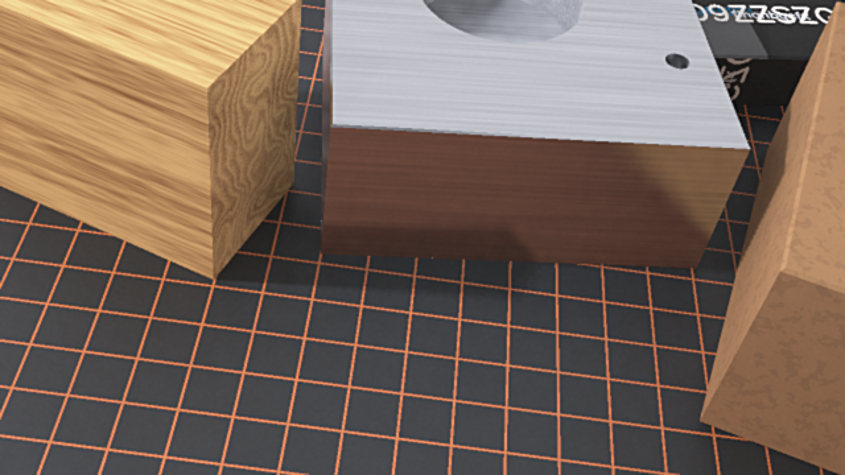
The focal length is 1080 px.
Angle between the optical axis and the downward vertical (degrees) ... 44
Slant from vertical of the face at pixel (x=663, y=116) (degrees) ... 90
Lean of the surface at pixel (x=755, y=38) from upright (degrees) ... 90
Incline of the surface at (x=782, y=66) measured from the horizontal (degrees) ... 89
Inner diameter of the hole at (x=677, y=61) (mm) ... 7
